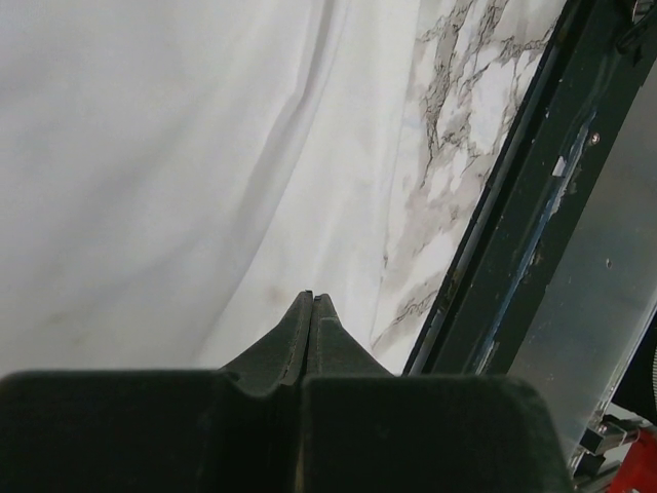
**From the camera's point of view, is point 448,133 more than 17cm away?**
Yes

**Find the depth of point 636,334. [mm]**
Estimated at 645mm.

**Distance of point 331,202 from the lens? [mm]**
I'd estimate 202mm.

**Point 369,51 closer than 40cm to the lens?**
Yes

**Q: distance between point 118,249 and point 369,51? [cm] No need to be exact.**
It comes to 14cm.

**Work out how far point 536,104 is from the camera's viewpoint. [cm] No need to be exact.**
Roughly 28cm from the viewpoint.

